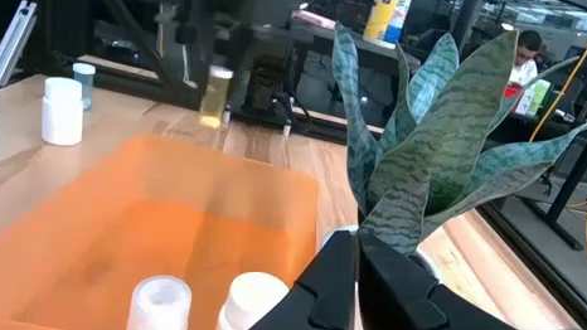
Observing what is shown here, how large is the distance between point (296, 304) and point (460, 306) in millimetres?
26

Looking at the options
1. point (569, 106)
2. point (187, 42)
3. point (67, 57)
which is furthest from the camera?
point (569, 106)

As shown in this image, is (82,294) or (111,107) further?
(111,107)

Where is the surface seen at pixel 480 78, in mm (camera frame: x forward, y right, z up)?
(188, 88, 41)

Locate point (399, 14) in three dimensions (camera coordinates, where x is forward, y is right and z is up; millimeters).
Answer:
(1194, 315, 443)

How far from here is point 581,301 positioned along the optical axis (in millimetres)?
426

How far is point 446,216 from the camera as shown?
0.824 feet

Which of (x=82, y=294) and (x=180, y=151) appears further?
(x=180, y=151)

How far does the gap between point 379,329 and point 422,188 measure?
0.17 meters

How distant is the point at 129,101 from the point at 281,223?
393 mm

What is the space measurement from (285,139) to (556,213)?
2705 millimetres

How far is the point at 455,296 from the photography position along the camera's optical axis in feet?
0.22

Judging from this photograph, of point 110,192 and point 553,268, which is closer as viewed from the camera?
point 110,192

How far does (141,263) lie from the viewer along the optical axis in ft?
1.12

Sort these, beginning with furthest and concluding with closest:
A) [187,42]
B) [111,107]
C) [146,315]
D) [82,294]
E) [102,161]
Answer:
[111,107] > [187,42] > [102,161] > [82,294] > [146,315]

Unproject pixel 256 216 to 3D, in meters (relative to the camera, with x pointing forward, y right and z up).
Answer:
(0.439, -0.039, -0.055)

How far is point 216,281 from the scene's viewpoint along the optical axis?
0.34 m

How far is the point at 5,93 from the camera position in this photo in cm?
58.7

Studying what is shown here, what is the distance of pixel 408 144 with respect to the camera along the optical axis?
0.23m

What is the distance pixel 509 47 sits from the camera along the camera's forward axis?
0.561 ft

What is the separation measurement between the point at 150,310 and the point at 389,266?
0.592 feet

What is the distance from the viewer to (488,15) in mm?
3259

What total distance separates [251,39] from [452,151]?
24.1 cm
